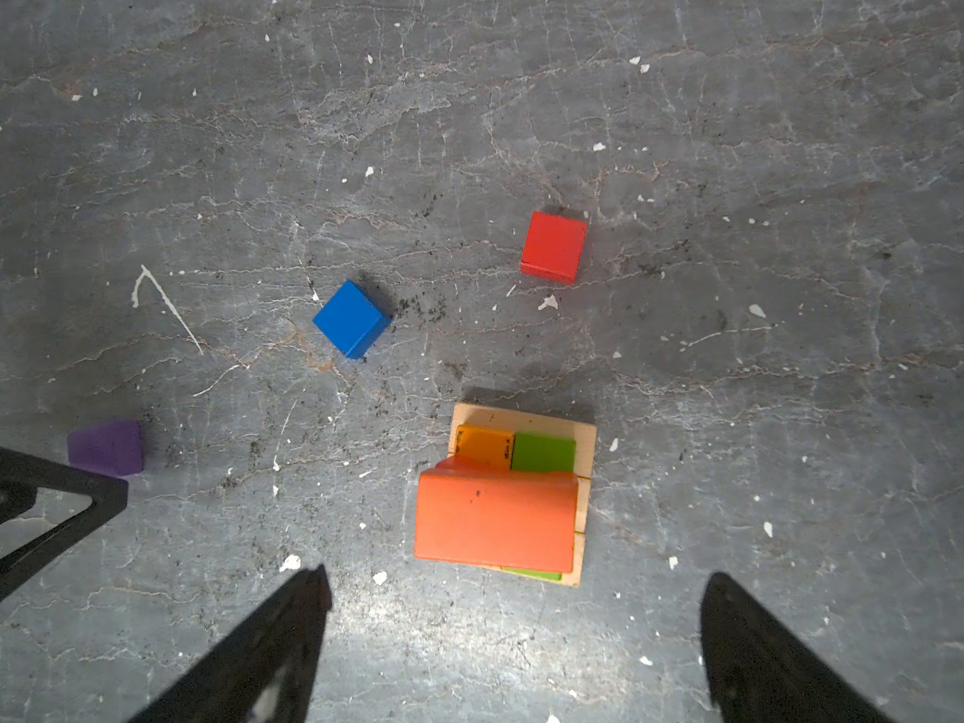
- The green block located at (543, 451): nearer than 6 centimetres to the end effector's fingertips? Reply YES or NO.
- NO.
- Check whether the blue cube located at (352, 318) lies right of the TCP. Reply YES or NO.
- NO.
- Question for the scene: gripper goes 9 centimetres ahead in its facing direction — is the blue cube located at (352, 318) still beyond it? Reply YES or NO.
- YES.
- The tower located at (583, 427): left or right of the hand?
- Right.
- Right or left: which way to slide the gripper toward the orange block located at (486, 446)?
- Left.
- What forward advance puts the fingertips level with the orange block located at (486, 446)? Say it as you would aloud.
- Ten centimetres.
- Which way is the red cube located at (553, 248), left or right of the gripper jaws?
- Right.
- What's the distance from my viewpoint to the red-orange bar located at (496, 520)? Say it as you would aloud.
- Sixteen centimetres.
